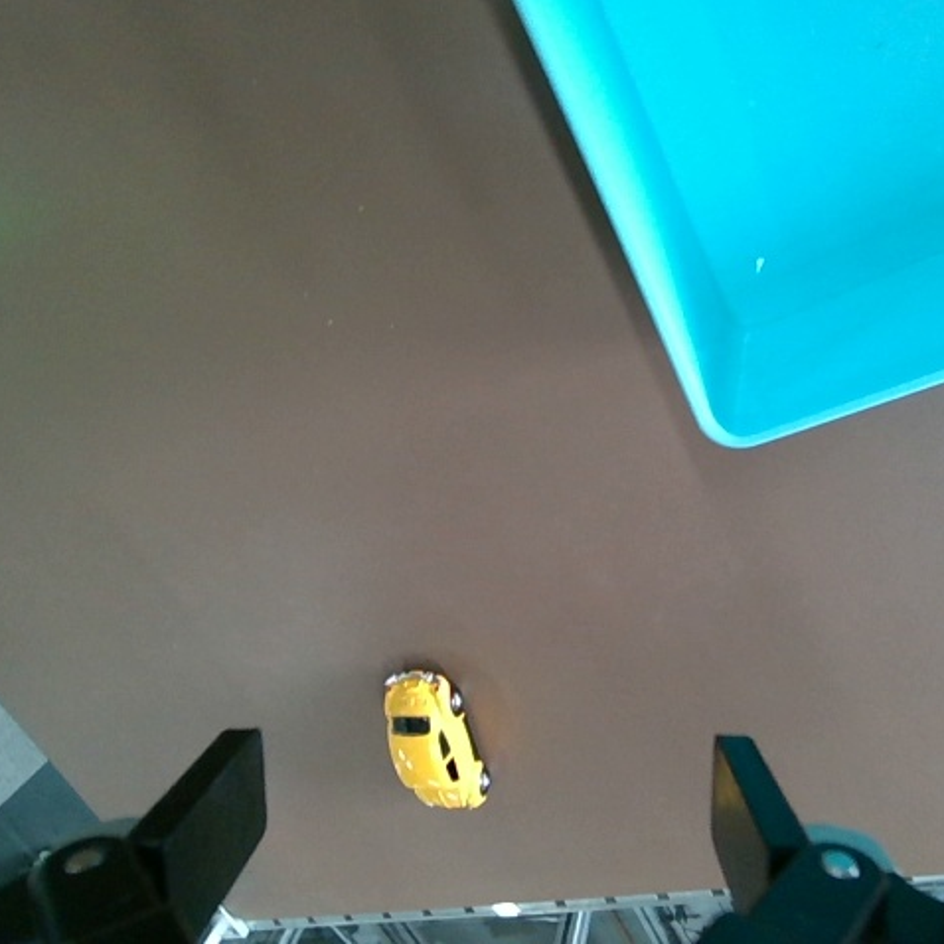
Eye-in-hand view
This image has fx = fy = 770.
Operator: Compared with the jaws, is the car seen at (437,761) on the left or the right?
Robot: left
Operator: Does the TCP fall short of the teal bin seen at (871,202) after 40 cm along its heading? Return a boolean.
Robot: false
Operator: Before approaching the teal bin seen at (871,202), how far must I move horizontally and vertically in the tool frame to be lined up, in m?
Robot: 0.14 to the right; 0.15 up
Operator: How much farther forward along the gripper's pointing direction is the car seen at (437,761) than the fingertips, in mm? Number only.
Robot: 285
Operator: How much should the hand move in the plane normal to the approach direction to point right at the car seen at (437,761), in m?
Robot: 0.05 to the left; 0.15 down
